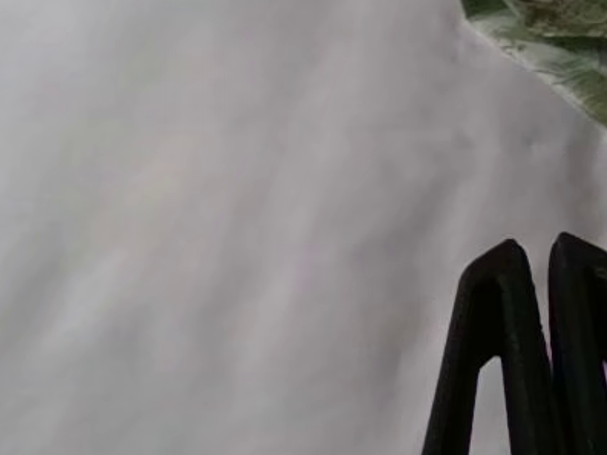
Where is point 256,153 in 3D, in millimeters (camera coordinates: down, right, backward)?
(-28, -17, -404)

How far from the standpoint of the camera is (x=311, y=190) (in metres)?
0.39

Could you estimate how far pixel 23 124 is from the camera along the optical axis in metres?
0.41

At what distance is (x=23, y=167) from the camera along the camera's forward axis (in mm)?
397

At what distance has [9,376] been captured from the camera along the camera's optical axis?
0.35m

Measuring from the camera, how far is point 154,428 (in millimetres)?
340

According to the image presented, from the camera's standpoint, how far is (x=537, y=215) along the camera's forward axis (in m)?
0.39

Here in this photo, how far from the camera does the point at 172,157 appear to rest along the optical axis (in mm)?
402

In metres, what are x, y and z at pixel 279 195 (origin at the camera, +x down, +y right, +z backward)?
(-0.012, -0.008, -0.391)

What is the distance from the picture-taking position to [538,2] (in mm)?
460

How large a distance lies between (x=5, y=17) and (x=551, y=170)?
238 mm

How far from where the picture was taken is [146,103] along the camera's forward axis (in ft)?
1.38

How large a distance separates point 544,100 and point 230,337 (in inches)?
7.02

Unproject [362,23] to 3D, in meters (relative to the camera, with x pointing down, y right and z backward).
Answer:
(-0.092, 0.028, -0.462)
